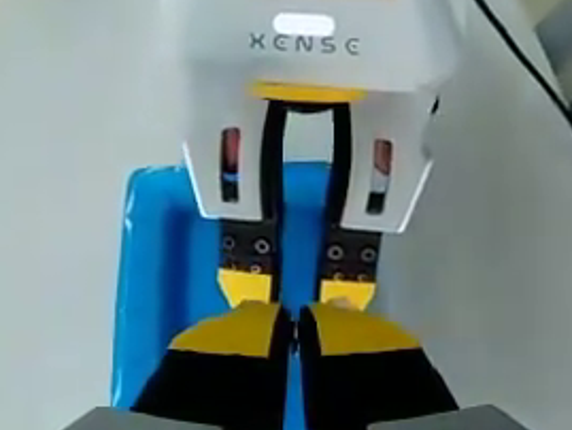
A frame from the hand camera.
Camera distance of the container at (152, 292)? ~26.3 cm.
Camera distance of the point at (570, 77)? ~33.7 cm.
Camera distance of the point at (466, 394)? ~24.7 cm.
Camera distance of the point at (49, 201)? ~30.2 cm.
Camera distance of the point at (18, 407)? ~25.0 cm.
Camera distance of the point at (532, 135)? ~30.1 cm.
